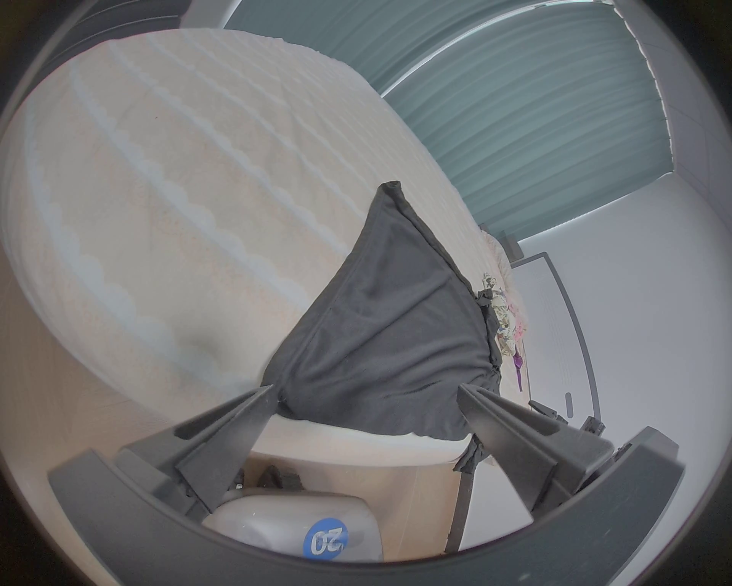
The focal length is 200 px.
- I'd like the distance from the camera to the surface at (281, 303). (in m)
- 0.137 m.
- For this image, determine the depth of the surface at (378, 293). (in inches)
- 8.1 in.
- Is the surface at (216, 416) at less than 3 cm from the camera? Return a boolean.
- False
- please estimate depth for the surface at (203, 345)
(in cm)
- 9.2 cm.
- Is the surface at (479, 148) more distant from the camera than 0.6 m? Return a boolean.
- True
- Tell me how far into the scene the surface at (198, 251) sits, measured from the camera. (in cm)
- 10.3 cm.
